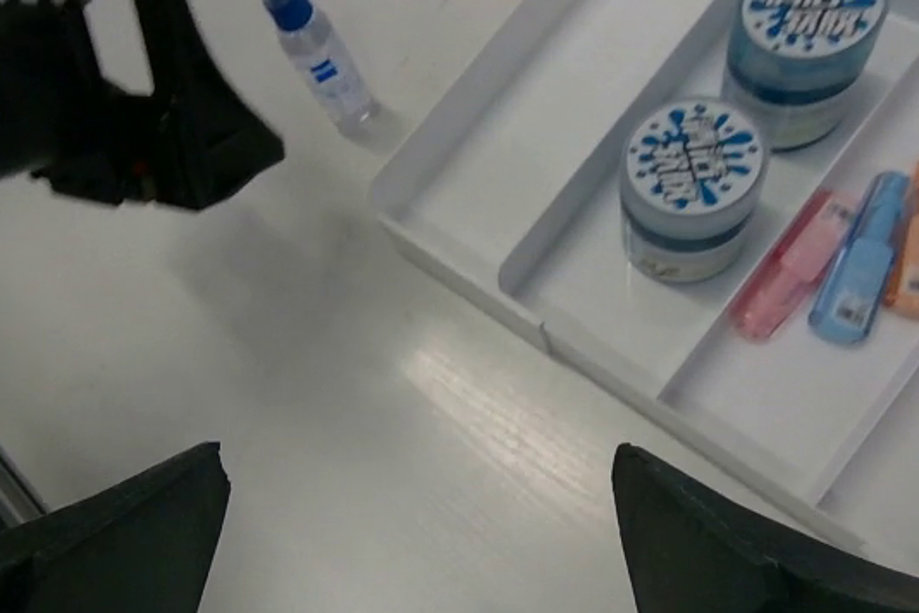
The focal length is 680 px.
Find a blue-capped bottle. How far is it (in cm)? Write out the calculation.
Position in the image: (809, 21)
Endpoints: (736, 21), (860, 73)
Apparent size = √((860 - 736)² + (73 - 21)²) = 134 px
Actual size ≈ 6.2 cm
Depth = focal length × actual size / apparent size = 680 × 6.2 / 134 = 31.5 cm
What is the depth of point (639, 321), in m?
0.357
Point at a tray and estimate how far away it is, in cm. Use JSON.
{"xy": [494, 197], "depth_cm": 40.3}
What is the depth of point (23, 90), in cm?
25.9
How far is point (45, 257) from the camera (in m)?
0.497
